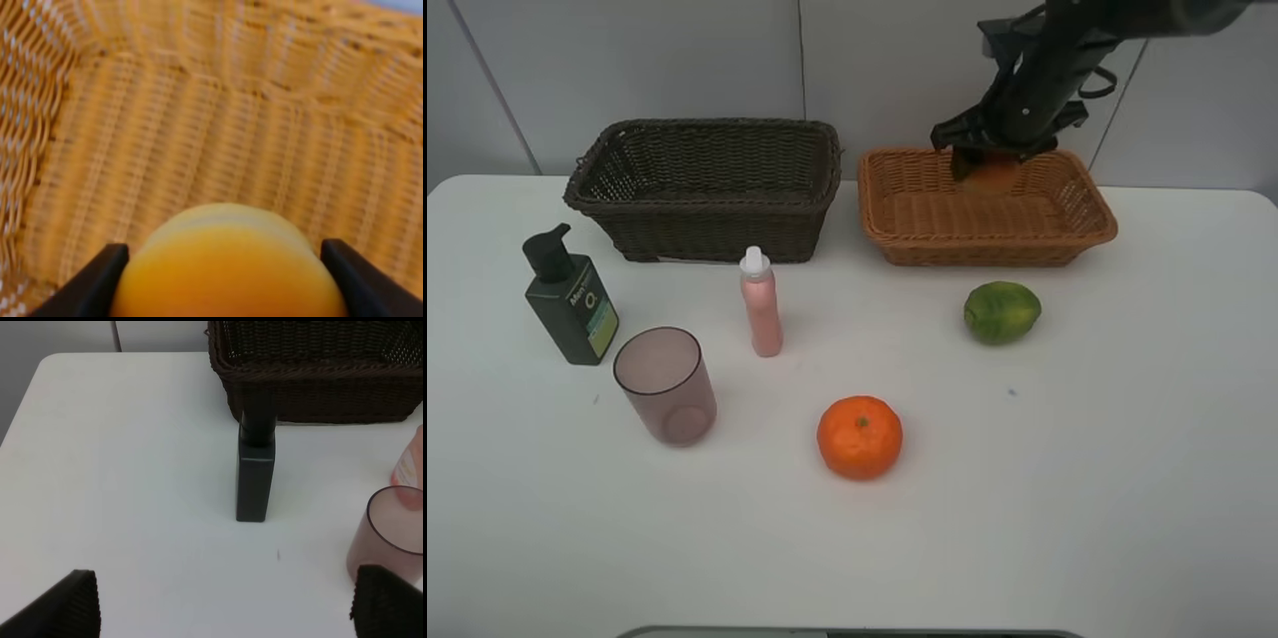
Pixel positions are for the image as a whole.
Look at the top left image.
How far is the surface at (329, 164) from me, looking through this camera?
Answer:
The depth is 211 millimeters.
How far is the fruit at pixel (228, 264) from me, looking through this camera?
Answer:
The depth is 85 millimeters.
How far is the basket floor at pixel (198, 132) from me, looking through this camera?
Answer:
The depth is 213 millimeters.
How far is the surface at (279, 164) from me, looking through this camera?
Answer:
The depth is 211 millimeters.
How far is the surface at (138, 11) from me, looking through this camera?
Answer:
The depth is 197 millimeters.
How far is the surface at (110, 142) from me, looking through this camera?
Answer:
The depth is 213 millimeters.
